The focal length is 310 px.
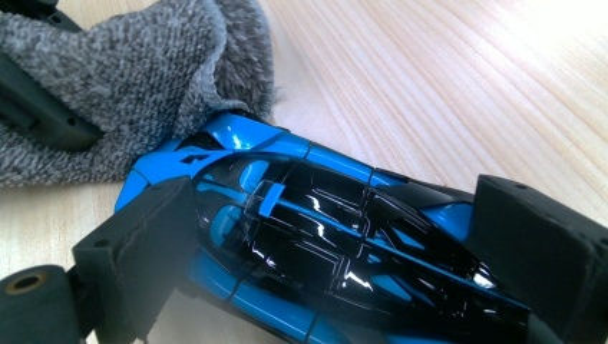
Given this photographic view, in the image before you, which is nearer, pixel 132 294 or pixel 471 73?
pixel 132 294

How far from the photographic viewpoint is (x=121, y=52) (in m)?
0.11

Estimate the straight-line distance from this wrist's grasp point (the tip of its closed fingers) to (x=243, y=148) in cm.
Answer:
3.5

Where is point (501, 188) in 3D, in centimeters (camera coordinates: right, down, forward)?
(4.7, 0.4, 7.4)

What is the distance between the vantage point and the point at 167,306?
0.11 m

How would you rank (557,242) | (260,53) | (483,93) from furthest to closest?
(483,93)
(260,53)
(557,242)

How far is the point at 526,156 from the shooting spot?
141 millimetres

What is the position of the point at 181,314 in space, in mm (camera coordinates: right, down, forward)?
(-44, 51, 111)

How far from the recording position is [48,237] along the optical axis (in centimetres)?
12.5

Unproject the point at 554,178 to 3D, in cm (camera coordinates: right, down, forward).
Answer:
(11.0, 0.3, 13.5)

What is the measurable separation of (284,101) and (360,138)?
43 millimetres

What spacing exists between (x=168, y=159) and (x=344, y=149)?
0.07 metres

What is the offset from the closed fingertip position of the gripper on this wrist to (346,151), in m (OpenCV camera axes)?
(0.011, -0.016, 0.031)

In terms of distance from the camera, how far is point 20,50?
4.02 inches

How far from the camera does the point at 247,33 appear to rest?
12.9 cm

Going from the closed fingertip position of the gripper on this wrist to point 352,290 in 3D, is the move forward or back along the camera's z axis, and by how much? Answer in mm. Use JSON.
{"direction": "back", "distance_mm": 29}

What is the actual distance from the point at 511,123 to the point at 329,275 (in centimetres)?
12.4

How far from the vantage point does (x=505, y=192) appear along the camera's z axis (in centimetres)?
7.3

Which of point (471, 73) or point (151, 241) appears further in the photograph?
point (471, 73)

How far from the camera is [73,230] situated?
0.414 ft

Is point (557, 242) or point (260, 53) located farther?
point (260, 53)

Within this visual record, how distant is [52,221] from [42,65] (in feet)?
0.21

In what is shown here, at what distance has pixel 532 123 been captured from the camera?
15.0 centimetres

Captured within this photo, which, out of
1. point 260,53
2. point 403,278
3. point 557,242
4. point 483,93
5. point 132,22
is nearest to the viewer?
point 557,242

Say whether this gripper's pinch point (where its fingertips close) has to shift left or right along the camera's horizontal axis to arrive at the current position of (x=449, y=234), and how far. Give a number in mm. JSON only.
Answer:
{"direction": "right", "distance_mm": 29}

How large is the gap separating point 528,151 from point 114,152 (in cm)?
18.1

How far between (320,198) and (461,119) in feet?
0.31
